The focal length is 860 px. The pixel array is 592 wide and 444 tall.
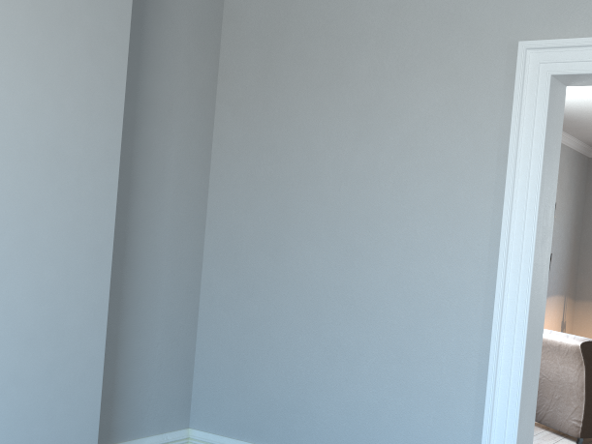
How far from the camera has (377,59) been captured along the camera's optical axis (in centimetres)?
383

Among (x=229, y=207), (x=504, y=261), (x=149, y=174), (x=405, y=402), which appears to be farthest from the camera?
(x=229, y=207)

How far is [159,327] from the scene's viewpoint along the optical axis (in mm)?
4035

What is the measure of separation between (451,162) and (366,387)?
1044 millimetres

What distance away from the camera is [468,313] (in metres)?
3.52

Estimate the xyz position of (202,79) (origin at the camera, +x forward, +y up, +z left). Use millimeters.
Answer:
(4213, 689, 451)

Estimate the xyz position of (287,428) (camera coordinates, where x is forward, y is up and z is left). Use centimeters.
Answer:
(395, -96, 4)

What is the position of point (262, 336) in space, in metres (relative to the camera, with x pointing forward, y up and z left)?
(4.07, -0.54, 0.16)

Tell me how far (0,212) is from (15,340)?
453 mm

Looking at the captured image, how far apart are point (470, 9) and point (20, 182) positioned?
1.94m

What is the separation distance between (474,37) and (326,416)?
1.77m

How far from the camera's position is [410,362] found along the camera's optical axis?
3.65 m

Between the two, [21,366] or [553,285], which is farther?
[553,285]

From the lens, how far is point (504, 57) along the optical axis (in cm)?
352

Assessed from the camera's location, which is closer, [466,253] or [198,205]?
[466,253]

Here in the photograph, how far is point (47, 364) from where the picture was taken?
123 inches

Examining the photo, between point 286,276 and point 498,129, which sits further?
point 286,276

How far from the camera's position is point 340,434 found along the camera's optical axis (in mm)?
3803

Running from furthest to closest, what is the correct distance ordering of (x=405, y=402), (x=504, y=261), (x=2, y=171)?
(x=405, y=402) > (x=504, y=261) > (x=2, y=171)

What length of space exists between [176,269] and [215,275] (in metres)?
0.21

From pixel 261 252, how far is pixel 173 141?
2.18 feet

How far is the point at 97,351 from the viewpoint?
10.9 ft

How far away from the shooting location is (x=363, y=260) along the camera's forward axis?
12.5 ft
